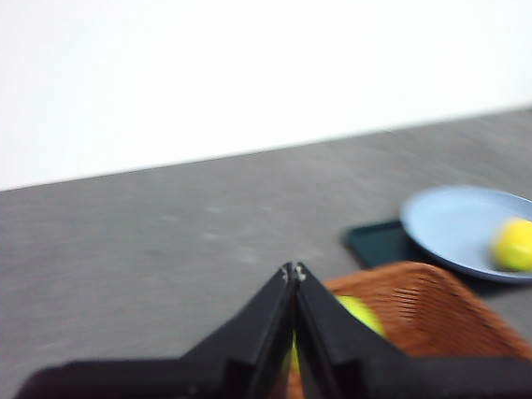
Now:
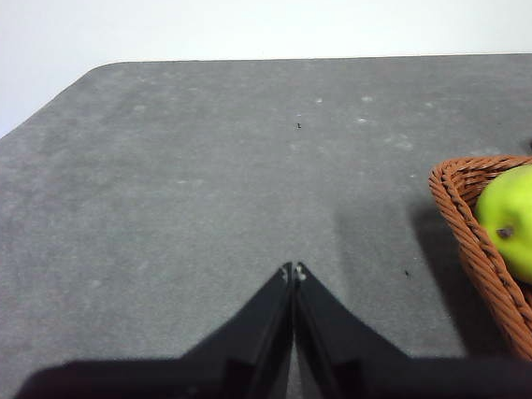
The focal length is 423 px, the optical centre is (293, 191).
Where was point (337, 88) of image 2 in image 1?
[189, 198]
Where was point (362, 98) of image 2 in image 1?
[211, 207]
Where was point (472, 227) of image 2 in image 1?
hidden
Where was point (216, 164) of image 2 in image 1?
[76, 316]
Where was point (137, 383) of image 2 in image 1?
on the gripper
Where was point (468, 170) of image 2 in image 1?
hidden
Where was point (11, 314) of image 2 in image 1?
out of view
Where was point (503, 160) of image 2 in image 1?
hidden
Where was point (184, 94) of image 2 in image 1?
[35, 231]
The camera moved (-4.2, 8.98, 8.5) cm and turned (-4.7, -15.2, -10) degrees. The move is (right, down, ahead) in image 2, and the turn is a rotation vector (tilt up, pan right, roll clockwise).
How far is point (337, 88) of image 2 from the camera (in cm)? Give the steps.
Same point in image 1: (189, 198)
Lens distortion: small
With the camera's turn undone = (189, 198) rotated by (4.7, 15.2, 10) degrees = (306, 155)
Disparity in y = 155 - 88 = 67 px
Pixels from centre = 155 - 191 = -36 px
Depth = (focal length * move down - pixels from centre * move ahead) / disparity = (423 * 8.98 - (-36) * 8.5) / 67 = (3798.54 - (-306)) / 67 = 4104.54 / 67 = 61.3 cm
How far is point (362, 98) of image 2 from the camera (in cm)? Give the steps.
Same point in image 1: (211, 207)
Lens distortion: small
With the camera's turn undone = (211, 207) rotated by (4.7, 15.2, 10) degrees = (325, 168)
Disparity in y = 168 - 98 = 70 px
Pixels from centre = 168 - 191 = -23 px
Depth = (focal length * move down - pixels from centre * move ahead) / disparity = (423 * 8.98 - (-23) * 8.5) / 70 = (3798.54 - (-195.5)) / 70 = 3994.04 / 70 = 57.1 cm
